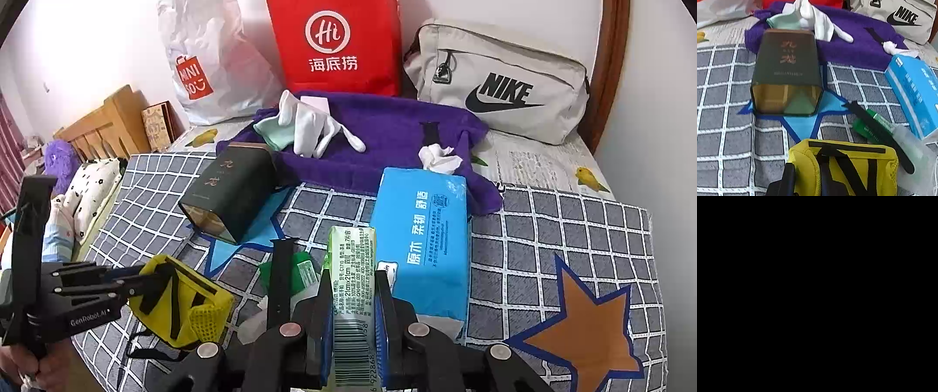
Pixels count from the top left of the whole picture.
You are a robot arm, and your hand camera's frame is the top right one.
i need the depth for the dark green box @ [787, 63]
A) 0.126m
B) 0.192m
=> B
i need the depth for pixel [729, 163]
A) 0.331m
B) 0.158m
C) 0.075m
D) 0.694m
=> B
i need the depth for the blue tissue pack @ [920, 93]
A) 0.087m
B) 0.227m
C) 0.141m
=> B
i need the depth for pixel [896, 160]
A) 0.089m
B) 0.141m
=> B
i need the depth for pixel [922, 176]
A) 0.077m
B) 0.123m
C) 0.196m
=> C
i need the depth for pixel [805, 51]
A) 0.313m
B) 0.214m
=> B
